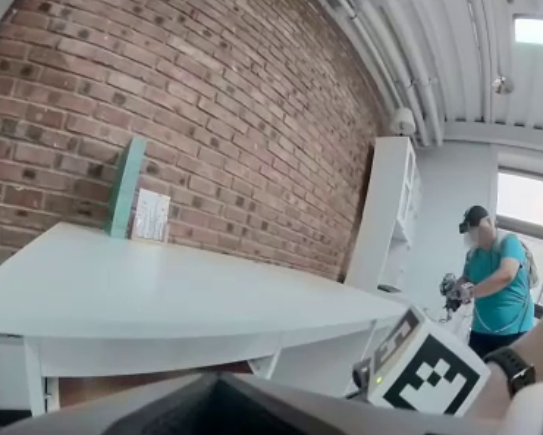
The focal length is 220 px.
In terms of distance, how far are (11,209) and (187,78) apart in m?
0.682

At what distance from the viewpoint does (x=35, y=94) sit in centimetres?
36.5

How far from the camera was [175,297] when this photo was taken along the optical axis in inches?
6.61

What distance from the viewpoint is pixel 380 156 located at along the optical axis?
5.662 ft

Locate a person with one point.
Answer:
(499,282)

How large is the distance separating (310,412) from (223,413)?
4.7 centimetres

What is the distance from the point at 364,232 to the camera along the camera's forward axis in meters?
1.654

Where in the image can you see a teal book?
(128,185)

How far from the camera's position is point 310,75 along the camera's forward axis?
1.202 m

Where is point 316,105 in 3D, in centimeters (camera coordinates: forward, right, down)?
(125.0, 26.3, -62.5)

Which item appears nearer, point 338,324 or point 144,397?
point 144,397

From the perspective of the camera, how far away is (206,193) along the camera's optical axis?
2.588ft

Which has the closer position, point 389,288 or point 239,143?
point 239,143

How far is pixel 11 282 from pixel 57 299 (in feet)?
0.127

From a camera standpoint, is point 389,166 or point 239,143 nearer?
point 239,143

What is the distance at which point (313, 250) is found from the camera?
135.9 centimetres

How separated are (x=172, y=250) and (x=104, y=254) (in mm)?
270

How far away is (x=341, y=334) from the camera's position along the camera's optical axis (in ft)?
1.392

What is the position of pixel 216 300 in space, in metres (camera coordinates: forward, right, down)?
(0.201, -0.052, 0.081)
